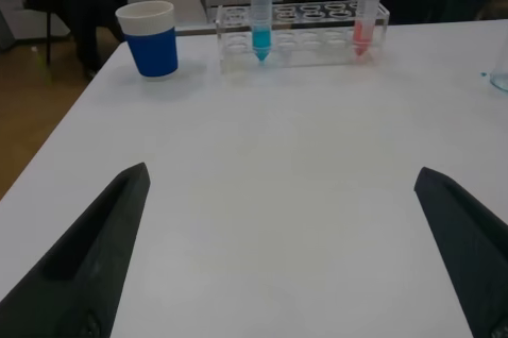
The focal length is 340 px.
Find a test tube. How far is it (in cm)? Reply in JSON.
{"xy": [261, 37], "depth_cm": 48.5}
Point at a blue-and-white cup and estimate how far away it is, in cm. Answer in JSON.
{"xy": [155, 40], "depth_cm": 45.8}
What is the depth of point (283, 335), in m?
0.22
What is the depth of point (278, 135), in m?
0.39
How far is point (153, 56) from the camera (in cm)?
47.4
